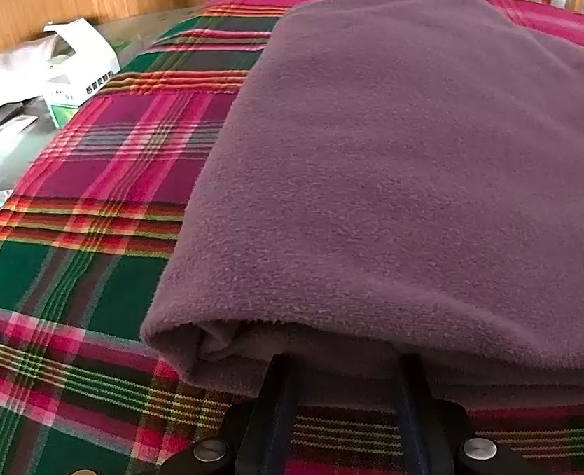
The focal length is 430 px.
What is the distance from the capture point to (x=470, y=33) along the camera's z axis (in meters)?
0.172

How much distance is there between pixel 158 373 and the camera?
0.138 m

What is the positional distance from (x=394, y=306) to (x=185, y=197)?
0.432ft

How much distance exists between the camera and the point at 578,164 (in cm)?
12.4

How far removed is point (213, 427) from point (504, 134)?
0.437 feet

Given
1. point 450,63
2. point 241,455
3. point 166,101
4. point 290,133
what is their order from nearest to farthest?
point 241,455 < point 290,133 < point 450,63 < point 166,101

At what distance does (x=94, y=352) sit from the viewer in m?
0.145

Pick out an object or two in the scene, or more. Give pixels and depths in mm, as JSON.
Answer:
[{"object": "folded purple fleece garment", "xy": [466, 189], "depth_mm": 113}, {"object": "plaid bedspread", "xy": [87, 280], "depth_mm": 169}]

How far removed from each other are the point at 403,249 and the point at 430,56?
96mm

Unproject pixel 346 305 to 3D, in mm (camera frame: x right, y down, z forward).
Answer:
(11, 15, 91)

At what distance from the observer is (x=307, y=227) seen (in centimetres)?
10.5

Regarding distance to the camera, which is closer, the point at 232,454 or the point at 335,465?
the point at 232,454

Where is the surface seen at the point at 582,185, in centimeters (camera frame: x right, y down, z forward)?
(9.4, -1.8, 11.8)

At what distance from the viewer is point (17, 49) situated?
618mm

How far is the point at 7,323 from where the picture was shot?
0.515ft

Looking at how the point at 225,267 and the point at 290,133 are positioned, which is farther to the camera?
the point at 290,133

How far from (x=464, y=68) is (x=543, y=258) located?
0.295 ft

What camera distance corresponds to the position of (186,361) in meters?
0.116
